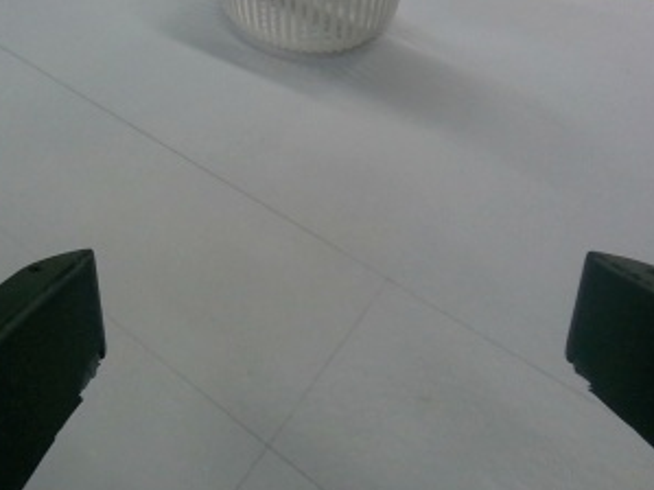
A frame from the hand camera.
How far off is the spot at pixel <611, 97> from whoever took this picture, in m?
About 0.30 metres.
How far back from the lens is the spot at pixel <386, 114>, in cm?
About 28 centimetres.
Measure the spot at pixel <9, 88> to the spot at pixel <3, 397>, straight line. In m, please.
About 0.30 metres.
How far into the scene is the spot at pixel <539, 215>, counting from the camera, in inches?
About 10 inches.
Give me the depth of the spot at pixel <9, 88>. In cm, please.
About 29 centimetres.
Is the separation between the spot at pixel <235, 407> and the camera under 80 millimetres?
No.
